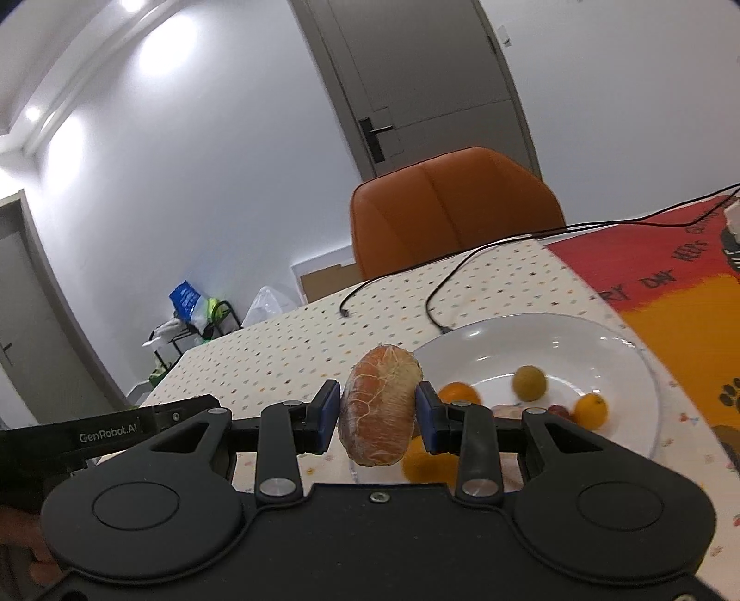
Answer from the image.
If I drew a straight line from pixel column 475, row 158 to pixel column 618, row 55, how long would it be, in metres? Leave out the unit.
0.572
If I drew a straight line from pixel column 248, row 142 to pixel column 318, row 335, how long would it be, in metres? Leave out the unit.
1.520
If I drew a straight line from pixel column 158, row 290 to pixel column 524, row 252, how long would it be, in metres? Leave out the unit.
2.211
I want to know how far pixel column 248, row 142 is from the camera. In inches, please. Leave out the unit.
61.4
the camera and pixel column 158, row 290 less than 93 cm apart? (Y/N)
N
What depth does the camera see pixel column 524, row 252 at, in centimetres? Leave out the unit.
48.6
